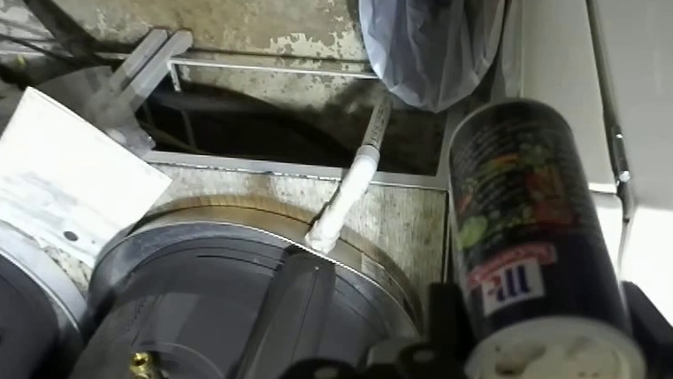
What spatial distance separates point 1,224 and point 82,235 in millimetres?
134

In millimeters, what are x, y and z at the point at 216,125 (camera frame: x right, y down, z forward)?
(-226, -121, 1300)

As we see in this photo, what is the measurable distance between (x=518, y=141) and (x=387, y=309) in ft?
2.736

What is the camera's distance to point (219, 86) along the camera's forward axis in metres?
1.329

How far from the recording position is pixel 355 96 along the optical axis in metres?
1.282

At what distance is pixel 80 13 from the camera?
1.340m

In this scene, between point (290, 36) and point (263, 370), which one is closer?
point (263, 370)

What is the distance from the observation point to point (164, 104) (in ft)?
4.134

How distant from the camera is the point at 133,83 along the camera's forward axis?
3.757 ft

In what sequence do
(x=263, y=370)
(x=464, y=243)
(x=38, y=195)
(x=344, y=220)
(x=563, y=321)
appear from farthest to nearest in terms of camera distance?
(x=38, y=195) > (x=344, y=220) > (x=263, y=370) > (x=464, y=243) > (x=563, y=321)

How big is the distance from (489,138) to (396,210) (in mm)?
742

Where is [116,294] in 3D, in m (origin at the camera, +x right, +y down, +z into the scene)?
(-0.357, 0.174, 1.110)

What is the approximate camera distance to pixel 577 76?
46.0cm

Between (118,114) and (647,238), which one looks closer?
(647,238)

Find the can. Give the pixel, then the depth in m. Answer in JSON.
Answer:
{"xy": [533, 201], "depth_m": 0.155}

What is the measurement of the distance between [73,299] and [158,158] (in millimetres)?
353

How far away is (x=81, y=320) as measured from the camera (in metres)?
1.182

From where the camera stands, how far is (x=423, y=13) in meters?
1.044
